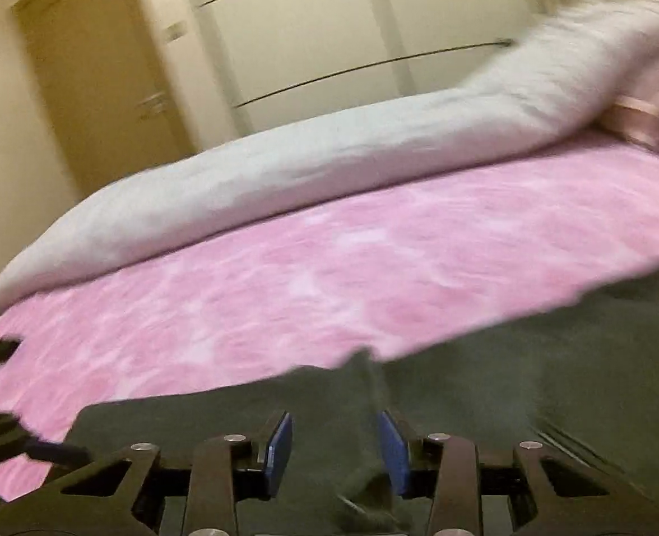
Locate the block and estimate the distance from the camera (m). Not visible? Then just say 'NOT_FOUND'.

NOT_FOUND

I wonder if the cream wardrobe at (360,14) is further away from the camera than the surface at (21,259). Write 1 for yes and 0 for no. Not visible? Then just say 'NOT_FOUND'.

1.

